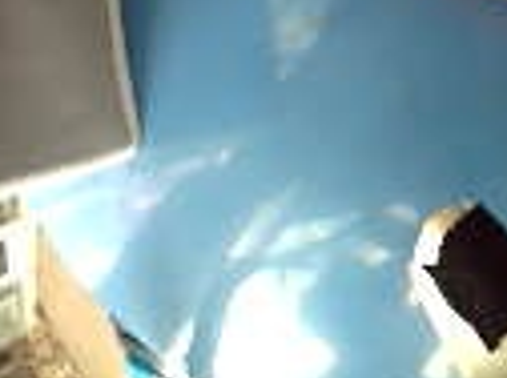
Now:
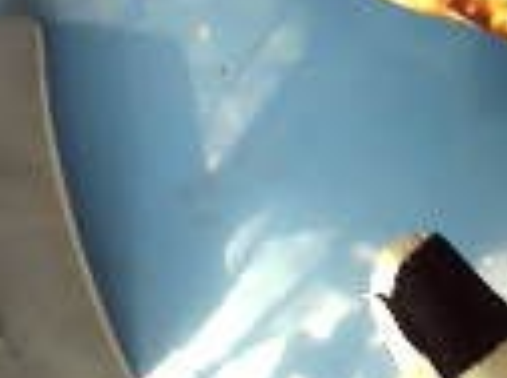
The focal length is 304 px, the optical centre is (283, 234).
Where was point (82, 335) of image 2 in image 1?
[75, 24]
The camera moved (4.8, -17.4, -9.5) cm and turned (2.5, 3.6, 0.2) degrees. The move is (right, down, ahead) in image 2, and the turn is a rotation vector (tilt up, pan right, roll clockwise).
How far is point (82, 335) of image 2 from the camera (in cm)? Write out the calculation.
In image 1: (75, 24)
Lens distortion: too large to triangulate
Depth ≈ 20.1 cm
